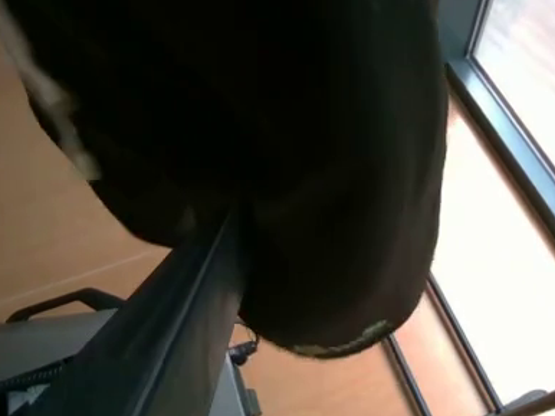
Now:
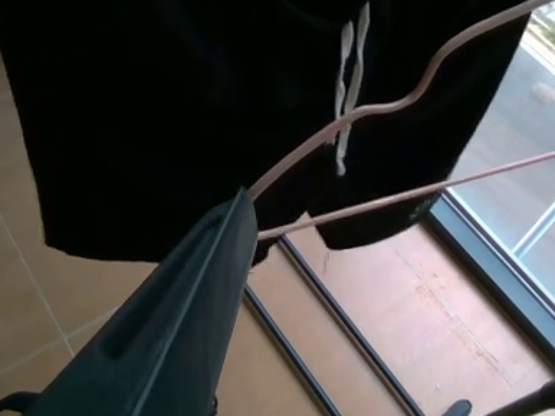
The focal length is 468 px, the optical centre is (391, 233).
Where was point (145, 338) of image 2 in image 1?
on the gripper
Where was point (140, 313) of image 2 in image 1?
on the gripper
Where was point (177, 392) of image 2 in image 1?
on the gripper
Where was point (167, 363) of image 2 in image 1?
on the gripper
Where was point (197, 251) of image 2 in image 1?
on the gripper
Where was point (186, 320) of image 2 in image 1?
on the gripper
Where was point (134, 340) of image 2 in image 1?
on the gripper
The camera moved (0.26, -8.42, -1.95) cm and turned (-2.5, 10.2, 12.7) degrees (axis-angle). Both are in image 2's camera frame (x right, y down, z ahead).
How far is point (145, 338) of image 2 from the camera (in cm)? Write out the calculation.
In image 1: it moves with the camera, so can't triangulate
Depth by eye ≈ 9.7 cm
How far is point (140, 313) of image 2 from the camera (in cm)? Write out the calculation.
In image 1: it moves with the camera, so can't triangulate
Depth by eye ≈ 10.4 cm
